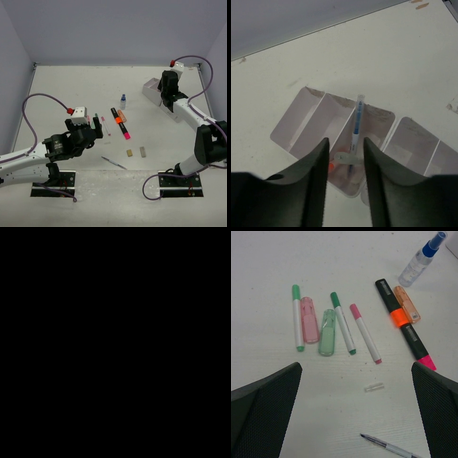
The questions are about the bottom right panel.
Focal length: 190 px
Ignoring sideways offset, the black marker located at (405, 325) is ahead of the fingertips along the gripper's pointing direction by 0.190 meters.
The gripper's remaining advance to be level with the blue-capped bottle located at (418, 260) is 0.250 meters.
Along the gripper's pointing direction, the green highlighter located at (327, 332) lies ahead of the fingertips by 0.152 meters.
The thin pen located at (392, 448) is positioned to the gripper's right.
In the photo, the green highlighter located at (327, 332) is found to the left of the gripper.
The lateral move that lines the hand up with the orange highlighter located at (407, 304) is 0.097 meters to the right.
